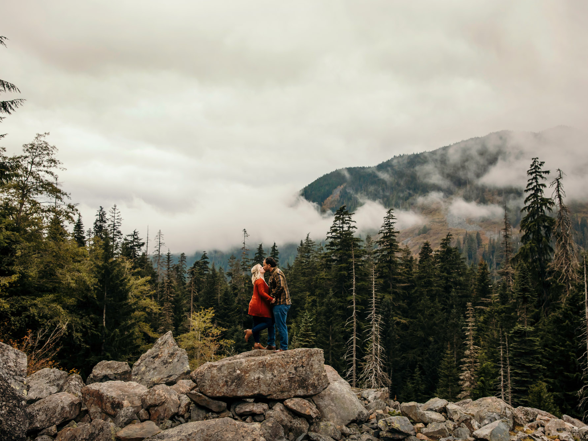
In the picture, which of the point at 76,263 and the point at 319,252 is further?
the point at 319,252

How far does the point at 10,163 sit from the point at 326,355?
37745 mm

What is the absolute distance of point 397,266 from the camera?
52.8 metres

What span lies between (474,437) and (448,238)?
57044mm

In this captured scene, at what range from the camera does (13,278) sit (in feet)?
59.4

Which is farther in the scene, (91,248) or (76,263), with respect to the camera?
(91,248)

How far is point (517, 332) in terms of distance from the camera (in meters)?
30.5

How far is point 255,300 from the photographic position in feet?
35.6

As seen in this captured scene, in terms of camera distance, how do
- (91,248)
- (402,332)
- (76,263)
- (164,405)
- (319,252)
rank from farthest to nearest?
(319,252)
(402,332)
(91,248)
(76,263)
(164,405)

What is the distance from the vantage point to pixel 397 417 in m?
10.9

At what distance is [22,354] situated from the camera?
336 inches

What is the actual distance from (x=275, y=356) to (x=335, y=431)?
2775 millimetres

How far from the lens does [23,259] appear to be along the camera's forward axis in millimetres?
21459

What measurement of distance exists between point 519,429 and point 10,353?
15.9 meters

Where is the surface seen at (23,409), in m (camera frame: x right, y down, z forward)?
(-6.38, 4.46, 7.82)

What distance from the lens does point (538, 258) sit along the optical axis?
111ft

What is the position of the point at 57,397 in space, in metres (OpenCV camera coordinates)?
(-6.70, 5.02, 9.38)

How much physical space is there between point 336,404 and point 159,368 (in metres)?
7.41

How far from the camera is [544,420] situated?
12.5 m

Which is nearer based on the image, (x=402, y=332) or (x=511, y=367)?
(x=511, y=367)

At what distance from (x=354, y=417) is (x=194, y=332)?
3075 cm

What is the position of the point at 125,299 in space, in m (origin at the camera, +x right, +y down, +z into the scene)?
(-14.75, 6.93, 29.07)

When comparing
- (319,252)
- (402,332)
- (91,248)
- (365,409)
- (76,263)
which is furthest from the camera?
(319,252)
